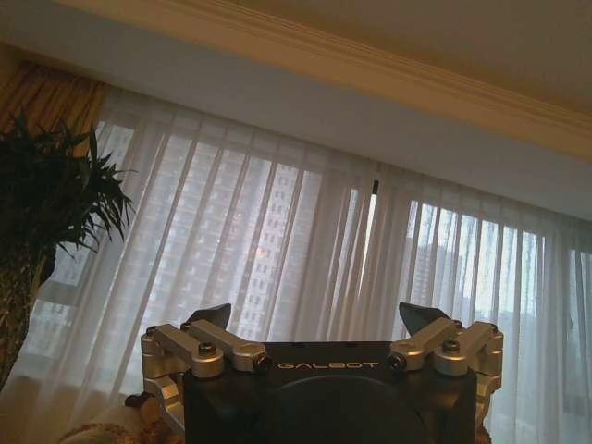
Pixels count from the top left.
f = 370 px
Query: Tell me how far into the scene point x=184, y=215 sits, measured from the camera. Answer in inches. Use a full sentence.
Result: The distance between the lens and point x=184, y=215 is 93 inches.
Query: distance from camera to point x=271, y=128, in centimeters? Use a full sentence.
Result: The depth of point x=271, y=128 is 234 centimeters.
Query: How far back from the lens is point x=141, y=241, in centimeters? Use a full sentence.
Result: Measured from the camera, point x=141, y=241 is 227 centimeters away.
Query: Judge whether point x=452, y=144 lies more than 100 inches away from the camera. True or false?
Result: False.
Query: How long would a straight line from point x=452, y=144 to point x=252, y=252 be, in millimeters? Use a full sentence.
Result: As the crow flies, point x=452, y=144 to point x=252, y=252 is 1361 millimeters.
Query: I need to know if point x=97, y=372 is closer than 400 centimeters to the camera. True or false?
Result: True.
